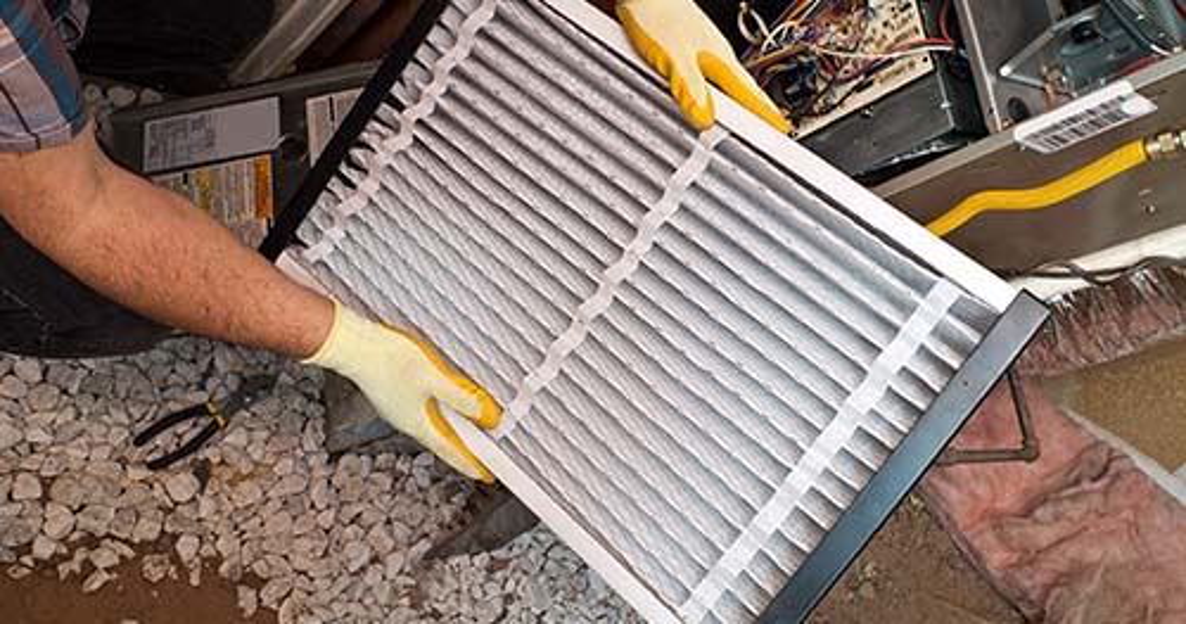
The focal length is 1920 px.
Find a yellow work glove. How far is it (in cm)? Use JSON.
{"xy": [409, 385], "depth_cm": 179.5}
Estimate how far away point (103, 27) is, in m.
2.292
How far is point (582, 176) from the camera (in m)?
1.696
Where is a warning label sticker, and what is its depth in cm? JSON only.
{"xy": [1082, 119], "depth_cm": 173.7}
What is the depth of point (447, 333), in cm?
176.4
